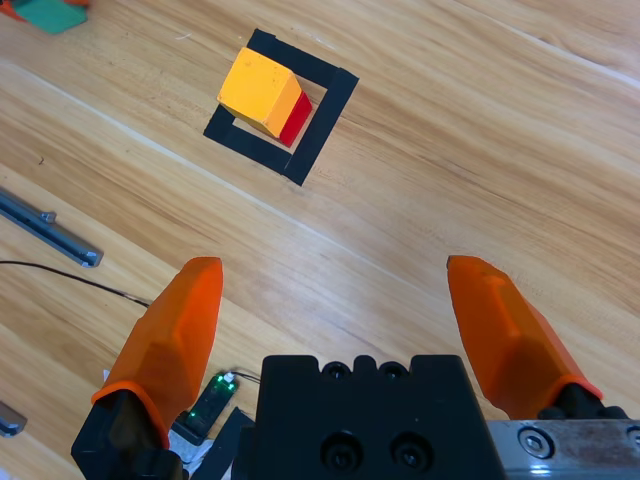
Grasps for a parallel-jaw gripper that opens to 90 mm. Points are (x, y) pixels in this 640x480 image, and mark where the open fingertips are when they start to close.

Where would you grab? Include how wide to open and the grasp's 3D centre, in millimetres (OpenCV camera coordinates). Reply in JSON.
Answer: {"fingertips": [[211, 107], [325, 94]], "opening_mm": 87, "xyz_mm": [-39, -109, 289]}

